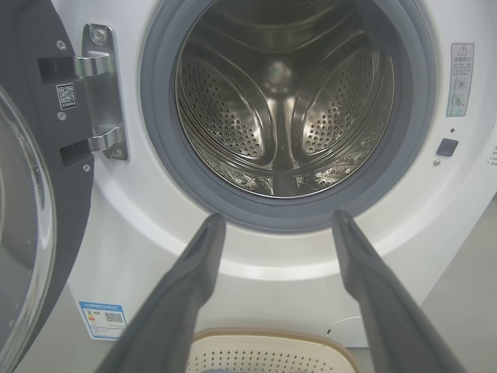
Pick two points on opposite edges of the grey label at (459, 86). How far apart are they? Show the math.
Real size: about 7.8 cm
Edges: (457, 116), (463, 43)
Apparent size = sqrt((463 - 457)^2 + (116 - 43)^2) = 73 px
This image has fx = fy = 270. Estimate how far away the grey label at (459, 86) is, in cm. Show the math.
Distance from the camera = focal length * real size / apparent size = 270 * 7.8 / 73 = 28.8 cm
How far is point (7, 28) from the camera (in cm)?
15.4
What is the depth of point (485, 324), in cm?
63.6
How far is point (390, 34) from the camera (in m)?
0.267
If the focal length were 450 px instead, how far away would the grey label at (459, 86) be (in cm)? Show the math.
Distance from the camera = focal length * real size / apparent size = 450 * 7.8 / 73 = 48.1 cm
